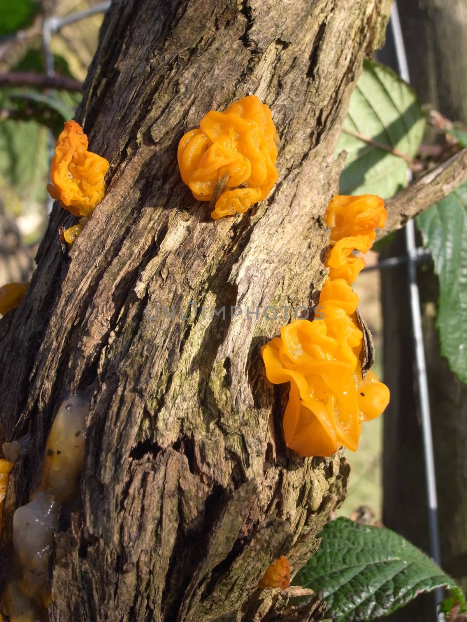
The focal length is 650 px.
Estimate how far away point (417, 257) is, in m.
0.218
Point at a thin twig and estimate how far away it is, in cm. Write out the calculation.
Position in the image: (382, 147)
Edge pixels: (342, 127), (418, 163)
Span in the image = sqrt((418 - 342)**2 + (163 - 127)**2) = 84 px
Physical span ~ 2.7 cm
Depth = focal length * physical span / span in the image = 650 * 2.7 / 84 = 20.9 cm
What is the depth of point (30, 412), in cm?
14.2
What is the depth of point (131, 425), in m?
0.131
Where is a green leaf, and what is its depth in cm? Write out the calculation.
Position in the image: (381, 126)
Edge pixels: (371, 193), (388, 68)
Span in the image = sqrt((388 - 371)**2 + (193 - 68)**2) = 126 px
Physical span ~ 4.1 cm
Depth = focal length * physical span / span in the image = 650 * 4.1 / 126 = 21.2 cm
